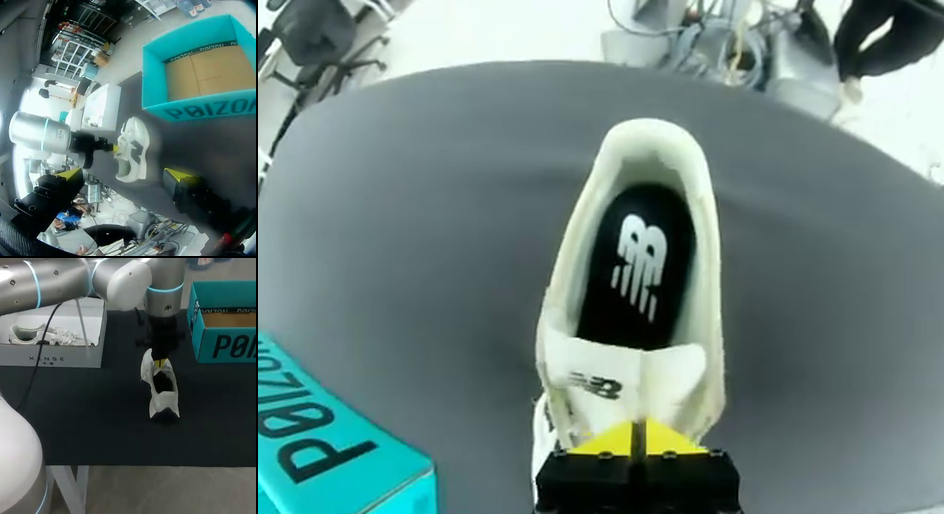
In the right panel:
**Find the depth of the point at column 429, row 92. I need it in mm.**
Approximately 301 mm.

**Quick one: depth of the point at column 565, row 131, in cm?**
Roughly 26.1 cm.

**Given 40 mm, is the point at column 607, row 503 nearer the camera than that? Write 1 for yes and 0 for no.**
0

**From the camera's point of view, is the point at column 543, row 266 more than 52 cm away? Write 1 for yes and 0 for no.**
0

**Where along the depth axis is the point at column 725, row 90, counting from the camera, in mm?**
Roughly 254 mm.

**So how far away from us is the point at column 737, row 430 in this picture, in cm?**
Close to 19.5 cm.

